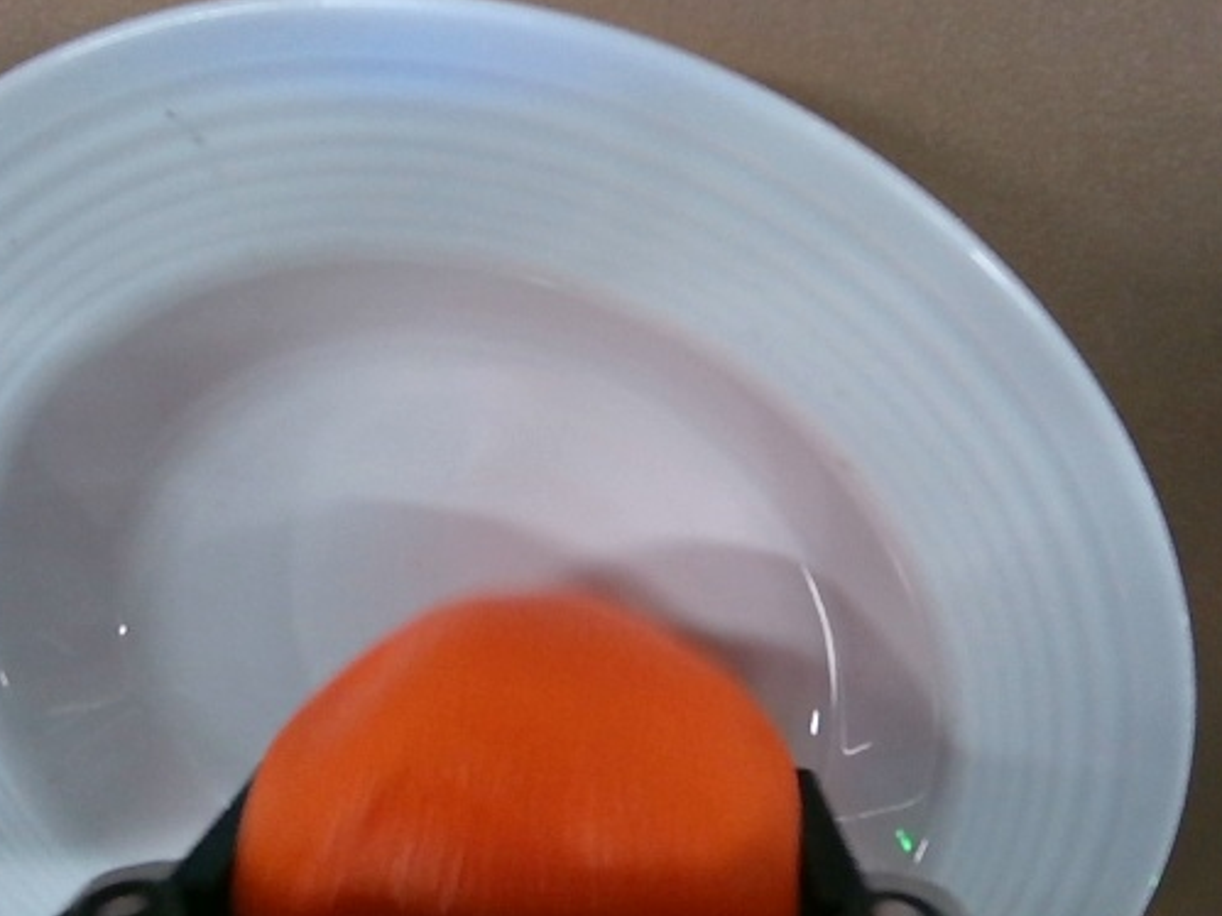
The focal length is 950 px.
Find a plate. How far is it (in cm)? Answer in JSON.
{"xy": [287, 319], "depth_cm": 13.8}
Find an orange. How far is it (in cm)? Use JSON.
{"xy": [522, 826], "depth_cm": 10.9}
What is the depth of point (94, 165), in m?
0.118
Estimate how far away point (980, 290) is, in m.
0.108
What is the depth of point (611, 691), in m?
0.122
